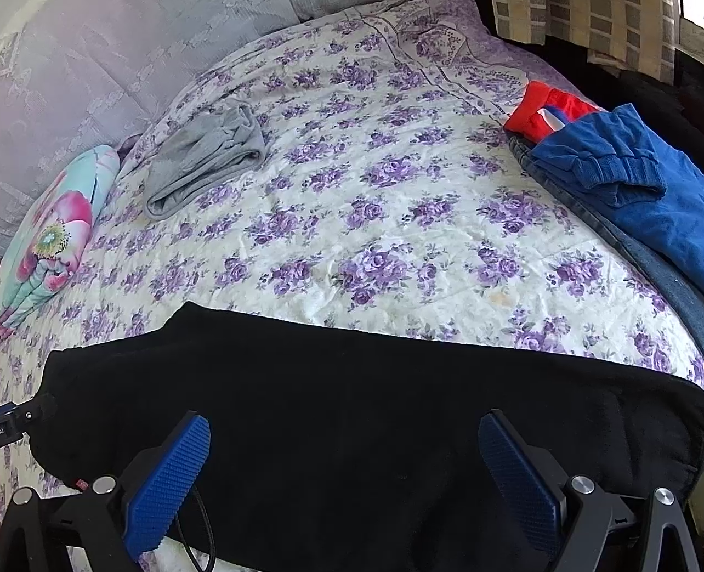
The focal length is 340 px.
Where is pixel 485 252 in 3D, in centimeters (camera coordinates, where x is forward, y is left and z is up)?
(29.4, -12.3, 3.3)

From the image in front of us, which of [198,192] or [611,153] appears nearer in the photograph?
[611,153]

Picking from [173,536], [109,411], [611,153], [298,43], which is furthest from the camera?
[298,43]

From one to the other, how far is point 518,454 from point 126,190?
87.8cm

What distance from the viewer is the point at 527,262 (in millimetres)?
275

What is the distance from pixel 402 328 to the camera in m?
0.274

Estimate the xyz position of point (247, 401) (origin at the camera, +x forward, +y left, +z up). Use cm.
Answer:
(25.8, 8.6, -9.4)

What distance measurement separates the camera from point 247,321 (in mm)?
304

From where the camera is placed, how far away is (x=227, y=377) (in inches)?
10.86

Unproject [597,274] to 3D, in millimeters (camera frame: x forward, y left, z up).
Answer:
(243, -219, 16)

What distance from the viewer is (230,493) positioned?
0.212 meters

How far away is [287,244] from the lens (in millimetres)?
381

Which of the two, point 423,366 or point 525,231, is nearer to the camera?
point 423,366

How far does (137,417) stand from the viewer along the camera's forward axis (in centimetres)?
27.2

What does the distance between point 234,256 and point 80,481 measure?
13.13 inches

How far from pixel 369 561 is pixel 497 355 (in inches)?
6.60

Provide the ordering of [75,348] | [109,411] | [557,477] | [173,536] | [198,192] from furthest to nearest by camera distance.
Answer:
[198,192] > [75,348] > [109,411] > [173,536] > [557,477]

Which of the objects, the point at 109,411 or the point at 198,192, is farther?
the point at 198,192

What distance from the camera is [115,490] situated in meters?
0.056

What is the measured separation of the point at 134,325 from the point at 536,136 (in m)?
0.548

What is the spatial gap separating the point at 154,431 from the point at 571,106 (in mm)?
602

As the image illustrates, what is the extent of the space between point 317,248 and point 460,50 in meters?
0.569

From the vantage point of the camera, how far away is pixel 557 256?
26.8cm
